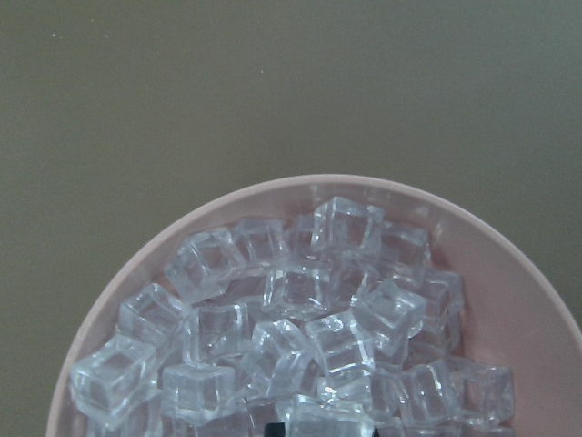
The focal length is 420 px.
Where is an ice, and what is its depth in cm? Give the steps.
Location: (112, 380)
Edge pixels: (92, 354), (139, 401)
Size in the image = sqrt((139 - 92)^2 + (401 - 354)^2) = 66 px
Real size ≈ 2.6 cm
Depth = focal length * real size / size in the image = 420 * 2.6 / 66 = 16.5 cm
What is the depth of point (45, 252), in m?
0.25
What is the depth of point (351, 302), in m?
0.19
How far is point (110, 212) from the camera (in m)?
0.25
